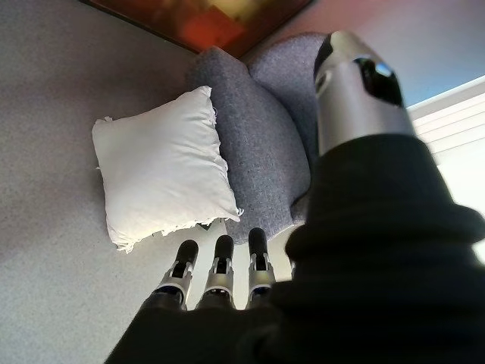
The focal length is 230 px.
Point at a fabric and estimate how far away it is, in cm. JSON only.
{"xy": [164, 170], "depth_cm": 58.6}
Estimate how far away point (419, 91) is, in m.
1.065
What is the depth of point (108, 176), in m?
0.620
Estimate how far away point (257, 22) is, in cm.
123.4
